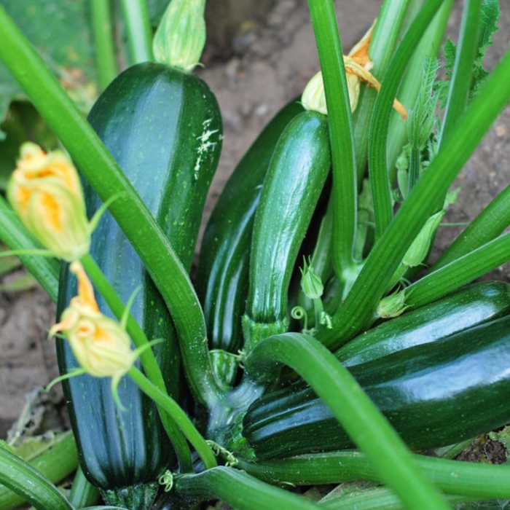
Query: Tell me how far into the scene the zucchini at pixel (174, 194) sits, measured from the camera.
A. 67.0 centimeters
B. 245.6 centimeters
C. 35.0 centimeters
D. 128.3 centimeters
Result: A. 67.0 centimeters
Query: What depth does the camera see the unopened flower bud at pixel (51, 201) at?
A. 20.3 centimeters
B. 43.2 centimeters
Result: B. 43.2 centimeters
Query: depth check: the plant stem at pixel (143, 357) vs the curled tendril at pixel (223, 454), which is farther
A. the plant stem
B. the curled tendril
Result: B. the curled tendril
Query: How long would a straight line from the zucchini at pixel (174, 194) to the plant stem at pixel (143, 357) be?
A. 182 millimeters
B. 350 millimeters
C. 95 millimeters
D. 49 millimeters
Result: A. 182 millimeters
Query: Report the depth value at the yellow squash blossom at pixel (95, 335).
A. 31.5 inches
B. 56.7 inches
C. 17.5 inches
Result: C. 17.5 inches
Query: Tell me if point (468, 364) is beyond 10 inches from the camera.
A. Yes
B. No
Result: A. Yes
